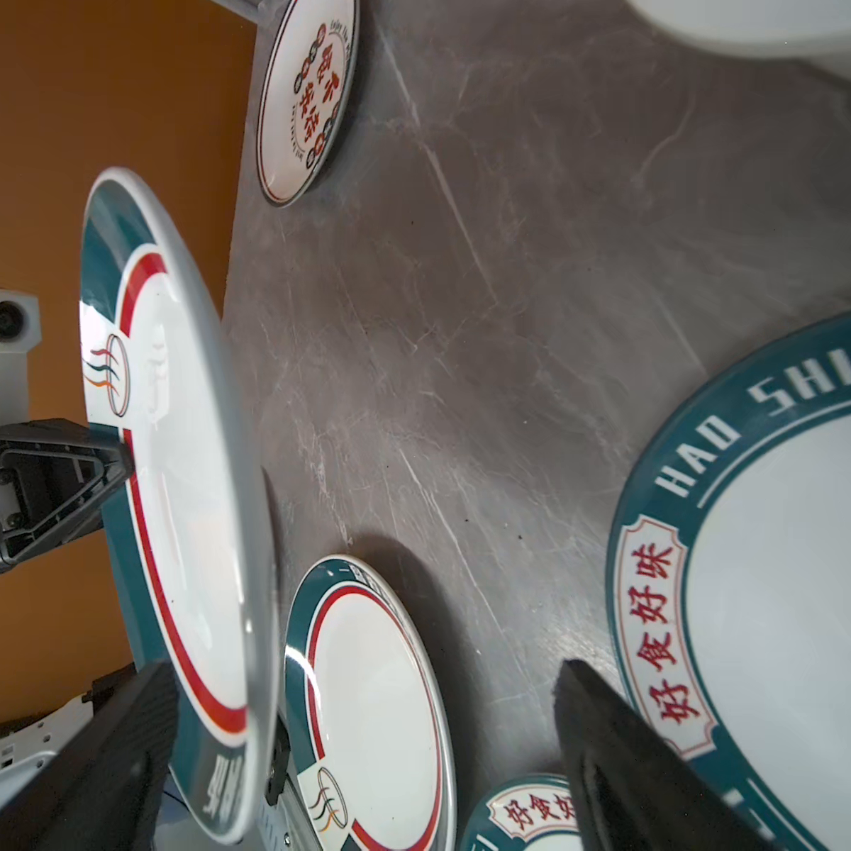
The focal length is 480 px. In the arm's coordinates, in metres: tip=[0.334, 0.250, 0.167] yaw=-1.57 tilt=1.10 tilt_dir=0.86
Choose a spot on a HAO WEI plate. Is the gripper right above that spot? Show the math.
HAO WEI plate: pixel (835, 577)
Where the gripper would land: (687, 594)
Error right in the image ~ 0.040 m
Error up in the image ~ 0.011 m
Image right, in the arm's axes = (cos(yaw), sin(yaw)) = (cos(-1.57), sin(-1.57)) = (0.001, -1.000)
Image up, in the arm's axes = (-sin(yaw), cos(yaw)) = (1.000, 0.001)
Move = error right * image right + error up * image up = 0.040 * (0.001, -1.000) + 0.011 * (1.000, 0.001) = (0.011, -0.040) m
Target = tip + move = (0.334, 0.250) + (0.011, -0.040) = (0.345, 0.210) m
Distance to move = sqrt(0.011**2 + (-0.040)**2) = 0.041 m
Lined up (within 0.02 m)? 0.041 >= 0.02, so no
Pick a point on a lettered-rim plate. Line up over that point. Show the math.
Lettered-rim plate: pixel (339, 577)
Where the gripper would land: (687, 594)
Error right in the image ~ -0.235 m
Error up in the image ~ -0.024 m (measured parallel to the ground, though from here the point appears above the landing spot)
Image right, in the arm's axes = (cos(yaw), sin(yaw)) = (cos(-1.57), sin(-1.57)) = (0.001, -1.000)
Image up, in the arm's axes = (-sin(yaw), cos(yaw)) = (1.000, 0.001)
Move = error right * image right + error up * image up = -0.235 * (0.001, -1.000) + (-0.024) * (1.000, 0.001) = (-0.024, 0.235) m
Target = tip + move = (0.334, 0.250) + (-0.024, 0.235) = (0.310, 0.485) m
Distance to move = sqrt((-0.024)**2 + 0.235**2) = 0.236 m
Already lined up (within 0.02 m)? 0.236 >= 0.02, so no
